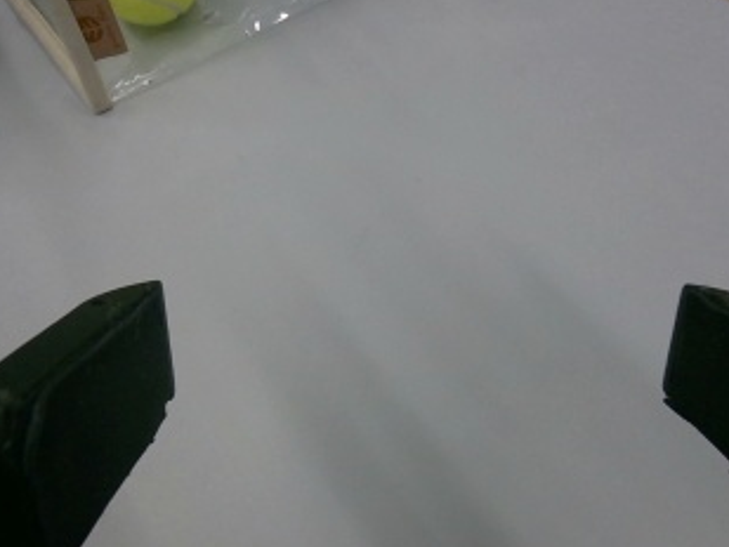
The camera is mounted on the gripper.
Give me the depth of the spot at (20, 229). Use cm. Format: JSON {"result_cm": 24.9}
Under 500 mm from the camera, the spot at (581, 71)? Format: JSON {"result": true}
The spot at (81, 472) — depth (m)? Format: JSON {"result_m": 0.064}
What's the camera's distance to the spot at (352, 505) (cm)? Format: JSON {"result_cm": 18.5}
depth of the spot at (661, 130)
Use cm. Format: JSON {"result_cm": 25.7}
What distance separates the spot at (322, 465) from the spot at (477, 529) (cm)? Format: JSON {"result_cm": 6.0}
